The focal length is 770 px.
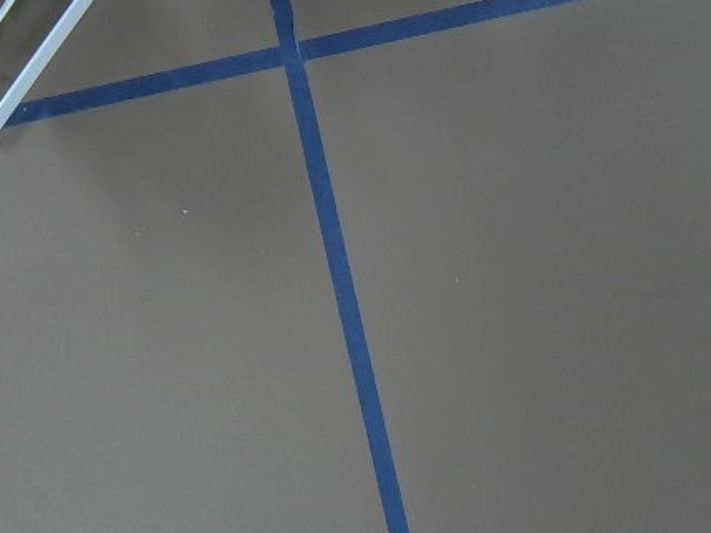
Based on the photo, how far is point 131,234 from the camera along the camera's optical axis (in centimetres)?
37.1

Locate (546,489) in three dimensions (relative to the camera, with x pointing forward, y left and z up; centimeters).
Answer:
(38.3, -9.4, -11.0)

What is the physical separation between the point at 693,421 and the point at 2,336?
13.39 inches

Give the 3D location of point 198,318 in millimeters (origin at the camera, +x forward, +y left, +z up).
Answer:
(374, 77, -25)

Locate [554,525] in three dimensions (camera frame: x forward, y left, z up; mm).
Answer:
(384, -98, -128)

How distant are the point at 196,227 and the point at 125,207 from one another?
36 millimetres

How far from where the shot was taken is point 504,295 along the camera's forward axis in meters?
0.378

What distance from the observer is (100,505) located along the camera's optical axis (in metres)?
0.376

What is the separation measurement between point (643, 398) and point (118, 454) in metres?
0.258

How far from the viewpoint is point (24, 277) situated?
0.370m

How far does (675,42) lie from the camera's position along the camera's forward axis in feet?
1.229

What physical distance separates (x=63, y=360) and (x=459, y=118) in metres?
0.225

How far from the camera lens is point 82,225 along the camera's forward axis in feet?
1.213

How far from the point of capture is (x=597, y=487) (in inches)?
15.11

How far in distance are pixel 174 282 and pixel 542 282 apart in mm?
179

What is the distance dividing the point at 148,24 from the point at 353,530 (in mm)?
266

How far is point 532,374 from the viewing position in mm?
380

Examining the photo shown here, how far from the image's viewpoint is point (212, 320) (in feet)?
1.227
